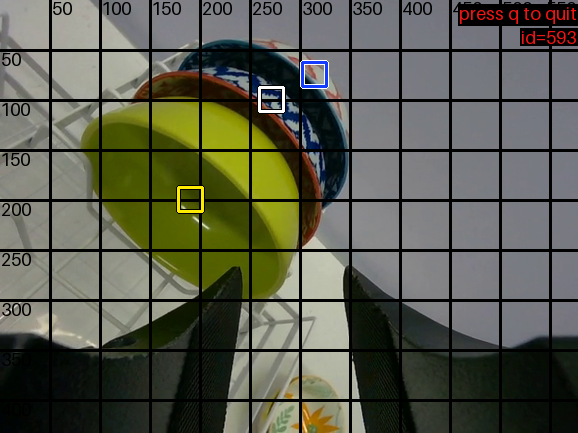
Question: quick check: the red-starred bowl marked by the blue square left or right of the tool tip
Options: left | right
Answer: right

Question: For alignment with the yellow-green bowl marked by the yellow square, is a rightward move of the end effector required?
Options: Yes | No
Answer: No

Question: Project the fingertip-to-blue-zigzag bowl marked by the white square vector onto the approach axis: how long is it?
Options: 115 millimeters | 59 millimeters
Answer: 59 millimeters

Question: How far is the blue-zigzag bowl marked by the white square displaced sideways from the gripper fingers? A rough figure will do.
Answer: 10 millimeters to the left

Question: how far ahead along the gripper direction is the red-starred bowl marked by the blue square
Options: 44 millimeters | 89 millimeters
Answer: 89 millimeters

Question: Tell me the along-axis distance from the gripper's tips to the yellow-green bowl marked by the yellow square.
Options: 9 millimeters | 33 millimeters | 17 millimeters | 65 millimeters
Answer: 65 millimeters

